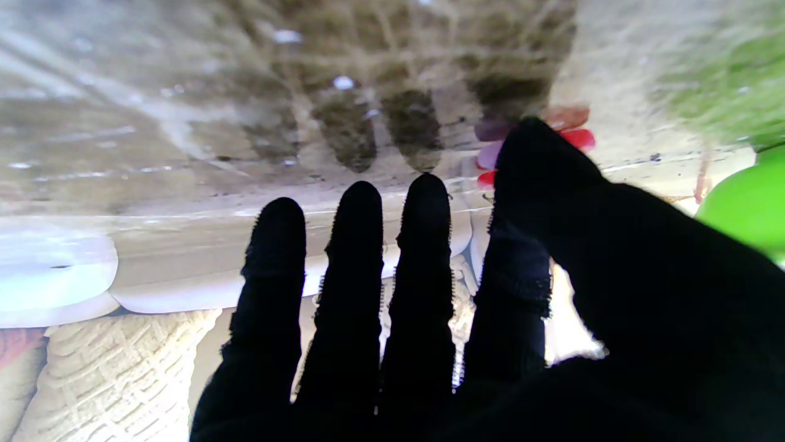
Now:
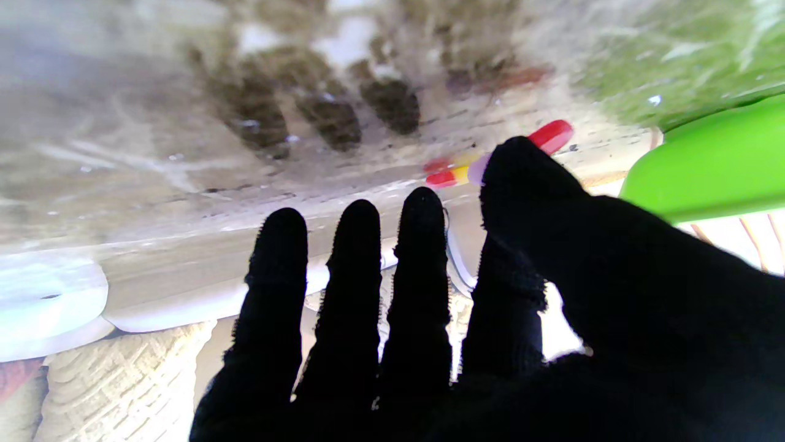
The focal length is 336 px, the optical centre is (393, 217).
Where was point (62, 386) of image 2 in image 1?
[61, 359]
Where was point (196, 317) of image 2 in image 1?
[202, 304]
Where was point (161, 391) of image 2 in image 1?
[158, 377]
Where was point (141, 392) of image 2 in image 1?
[137, 375]
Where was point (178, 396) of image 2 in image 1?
[174, 384]
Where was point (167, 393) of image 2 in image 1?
[163, 379]
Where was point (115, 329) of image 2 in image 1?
[120, 307]
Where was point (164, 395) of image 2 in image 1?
[160, 381]
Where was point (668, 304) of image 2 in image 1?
on the gripper
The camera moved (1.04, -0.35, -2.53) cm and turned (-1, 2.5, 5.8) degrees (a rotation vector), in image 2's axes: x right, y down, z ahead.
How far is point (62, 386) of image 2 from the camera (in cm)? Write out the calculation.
Same point in image 1: (61, 359)
Lens distortion: small
Without the rotation = (61, 359) rotated by (1, -2.5, -5.8) degrees = (50, 393)
Parallax in x = 50 - 62 = -12 px
Pixels from centre = 50 - 393 = -343 px
Depth = (focal length · move right - pixels from centre · move ahead) / parallax = (336 · 1.04 - (-343) · (-2.53)) / (-12) = (349.44 - 867.79) / (-12) = -518.35 / (-12) = 43.2 cm
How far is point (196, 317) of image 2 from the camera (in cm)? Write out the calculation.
Same point in image 1: (202, 304)
Lens distortion: small
Without the rotation = (202, 304) rotated by (1, -2.5, -5.8) degrees = (193, 320)
Parallax in x = 193 - 196 = -3 px, too small to triangulate
Estimated depth ≈ 47.5 cm
